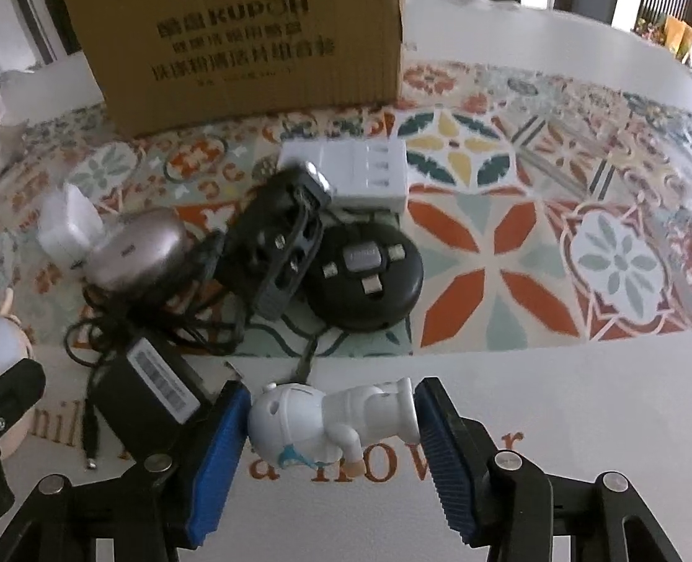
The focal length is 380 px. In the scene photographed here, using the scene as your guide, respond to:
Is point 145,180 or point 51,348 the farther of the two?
point 145,180

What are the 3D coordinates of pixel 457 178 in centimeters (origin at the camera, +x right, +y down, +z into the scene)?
(7.0, -6.4, 22.8)

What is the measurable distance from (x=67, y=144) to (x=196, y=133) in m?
0.166

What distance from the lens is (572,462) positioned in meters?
0.135

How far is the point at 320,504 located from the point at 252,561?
0.127 ft

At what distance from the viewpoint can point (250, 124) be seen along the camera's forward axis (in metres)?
0.271

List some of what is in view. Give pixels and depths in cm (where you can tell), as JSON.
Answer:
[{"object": "white battery charger", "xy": [356, 170], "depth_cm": 21.0}, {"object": "black round cable reel", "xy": [366, 273]}]

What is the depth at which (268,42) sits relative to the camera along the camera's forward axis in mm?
219

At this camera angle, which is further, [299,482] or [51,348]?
[51,348]

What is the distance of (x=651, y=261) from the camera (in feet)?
0.619

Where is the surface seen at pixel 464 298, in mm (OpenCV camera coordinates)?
(58, 8, 182)

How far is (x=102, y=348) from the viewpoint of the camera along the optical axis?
170mm

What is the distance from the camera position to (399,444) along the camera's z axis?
0.146 m

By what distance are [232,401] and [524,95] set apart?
33.6 centimetres

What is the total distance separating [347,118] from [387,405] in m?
0.225

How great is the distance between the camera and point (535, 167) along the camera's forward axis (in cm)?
23.4

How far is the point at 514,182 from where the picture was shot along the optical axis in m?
0.225

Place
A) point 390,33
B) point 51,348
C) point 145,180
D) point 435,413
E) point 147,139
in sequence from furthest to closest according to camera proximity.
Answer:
point 147,139, point 145,180, point 390,33, point 51,348, point 435,413
